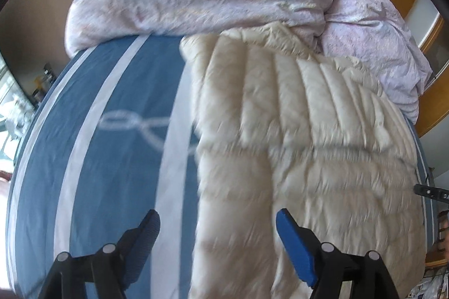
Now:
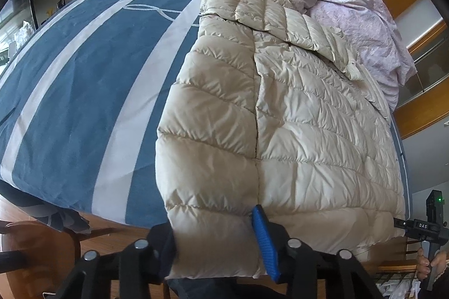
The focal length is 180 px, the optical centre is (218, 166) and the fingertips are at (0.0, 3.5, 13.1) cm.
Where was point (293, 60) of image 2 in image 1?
[319, 187]
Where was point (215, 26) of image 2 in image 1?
[219, 175]
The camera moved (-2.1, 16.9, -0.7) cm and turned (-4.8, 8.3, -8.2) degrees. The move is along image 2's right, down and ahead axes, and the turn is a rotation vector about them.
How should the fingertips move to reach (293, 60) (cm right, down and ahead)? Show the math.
Same point in image 1: (319, 187)
Lens distortion: too large to triangulate
Estimated depth: about 20.1 cm
Right of the camera: about 10.4 cm
Down from the camera: about -14.8 cm
Offset = (right, down, depth) - fingertips = (10.4, -14.8, 20.1) - (0.0, 3.5, 13.1) = (10.4, -18.3, 7.0) cm
Between the fingers? no
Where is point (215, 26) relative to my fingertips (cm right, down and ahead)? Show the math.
Same point in image 1: (219, 175)
Lens distortion: too large to triangulate
Estimated depth: about 17.6 cm
Right of the camera: about -0.3 cm
Down from the camera: about -17.8 cm
Offset = (right, down, depth) - fingertips = (-0.3, -17.8, 17.6) - (0.0, 3.5, 13.1) = (-0.3, -21.3, 4.5) cm
Between the fingers? no
